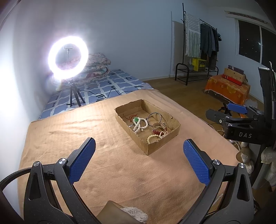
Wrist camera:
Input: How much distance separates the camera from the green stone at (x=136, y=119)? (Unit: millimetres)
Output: 480 millimetres.
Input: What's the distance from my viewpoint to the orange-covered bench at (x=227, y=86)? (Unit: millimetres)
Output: 1132 millimetres.
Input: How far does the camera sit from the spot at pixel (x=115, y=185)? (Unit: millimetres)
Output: 249 millimetres.
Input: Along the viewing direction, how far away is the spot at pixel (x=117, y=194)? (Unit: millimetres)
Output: 223 millimetres.
